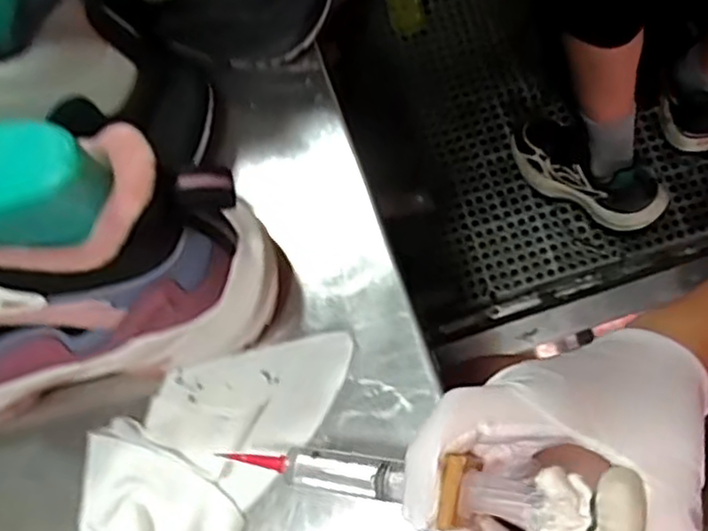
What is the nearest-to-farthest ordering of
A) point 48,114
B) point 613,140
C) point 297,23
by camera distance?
point 48,114
point 297,23
point 613,140

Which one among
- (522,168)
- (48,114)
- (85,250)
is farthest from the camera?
(522,168)

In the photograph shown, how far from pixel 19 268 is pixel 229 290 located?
0.09 meters

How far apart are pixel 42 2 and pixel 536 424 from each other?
0.789ft

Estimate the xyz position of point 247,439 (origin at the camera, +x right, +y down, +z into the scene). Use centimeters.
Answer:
(-4.9, 8.4, 34.7)

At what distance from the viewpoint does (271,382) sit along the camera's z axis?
0.36 metres

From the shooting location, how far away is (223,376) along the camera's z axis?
36.1 centimetres

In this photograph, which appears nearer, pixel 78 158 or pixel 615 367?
pixel 78 158

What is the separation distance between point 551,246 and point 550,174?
0.388 ft

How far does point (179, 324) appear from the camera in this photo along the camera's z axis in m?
0.33

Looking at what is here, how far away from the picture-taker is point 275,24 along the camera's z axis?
0.39 metres

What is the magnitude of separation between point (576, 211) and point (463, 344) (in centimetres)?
28.9

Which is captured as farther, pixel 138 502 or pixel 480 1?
pixel 480 1

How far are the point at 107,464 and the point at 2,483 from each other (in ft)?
0.32

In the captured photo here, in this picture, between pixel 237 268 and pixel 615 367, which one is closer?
pixel 615 367

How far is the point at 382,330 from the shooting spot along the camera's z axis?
0.35 metres

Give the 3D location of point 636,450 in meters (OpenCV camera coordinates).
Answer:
(0.105, 0.069, 0.247)

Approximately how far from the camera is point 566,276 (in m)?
1.11

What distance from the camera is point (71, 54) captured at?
314 millimetres

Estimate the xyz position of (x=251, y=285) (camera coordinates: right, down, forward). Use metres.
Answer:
(-0.045, 0.010, 0.337)

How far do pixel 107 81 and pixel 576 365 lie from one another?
0.24m

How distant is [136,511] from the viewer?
339mm

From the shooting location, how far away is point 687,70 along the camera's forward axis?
3.358ft
